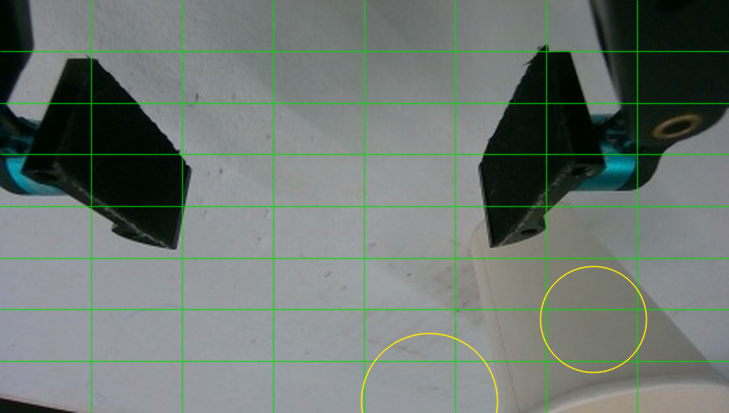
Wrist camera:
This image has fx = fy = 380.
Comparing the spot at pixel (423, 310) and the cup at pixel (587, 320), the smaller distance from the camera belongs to the cup at pixel (587, 320).
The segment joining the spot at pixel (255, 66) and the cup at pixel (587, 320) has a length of fourteen centimetres.
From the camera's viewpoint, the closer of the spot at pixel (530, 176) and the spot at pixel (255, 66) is the spot at pixel (530, 176).
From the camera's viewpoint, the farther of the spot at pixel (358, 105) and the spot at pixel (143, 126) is the spot at pixel (358, 105).
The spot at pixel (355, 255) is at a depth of nineteen centimetres.
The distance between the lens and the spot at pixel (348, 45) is twelve centimetres.
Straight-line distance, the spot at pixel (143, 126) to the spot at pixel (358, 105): seven centimetres.
